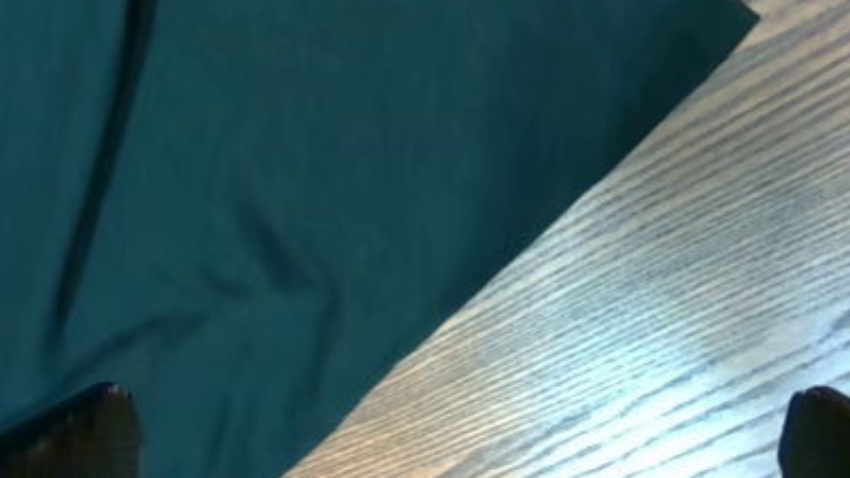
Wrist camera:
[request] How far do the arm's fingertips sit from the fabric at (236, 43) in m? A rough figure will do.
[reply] 0.20
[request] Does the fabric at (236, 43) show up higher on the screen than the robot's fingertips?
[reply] yes
